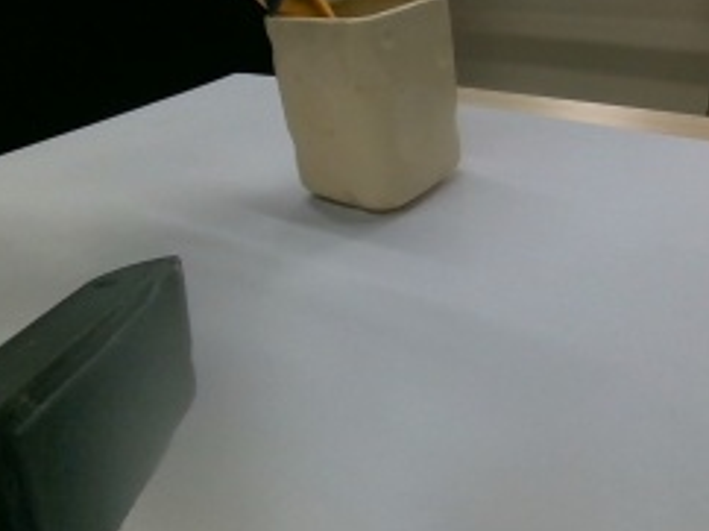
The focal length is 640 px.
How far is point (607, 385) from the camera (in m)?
0.23
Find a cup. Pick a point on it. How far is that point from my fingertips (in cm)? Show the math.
Where the fingertips would meet: at (488, 285), depth ≈ 11.2 cm
Cup: at (364, 60), depth ≈ 31.2 cm
Forward = object depth - fingertip depth = 31.2 - 11.2 = 20.0 cm
Right of the fingertips ≈ -4.5 cm
Down from the fingertips ≈ -9.6 cm
Distance = √(forward² + right² + down²) = √(20.0² + (-4.5)² + (-9.6)²) = 22.6 cm
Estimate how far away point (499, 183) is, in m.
0.38
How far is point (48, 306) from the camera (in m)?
0.31
